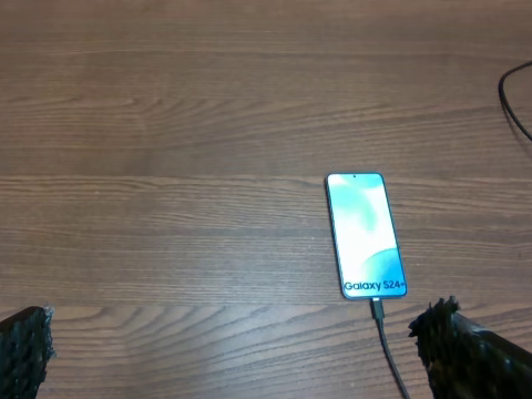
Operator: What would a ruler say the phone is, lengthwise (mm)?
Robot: 157 mm
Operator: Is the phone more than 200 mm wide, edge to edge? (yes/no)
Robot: No
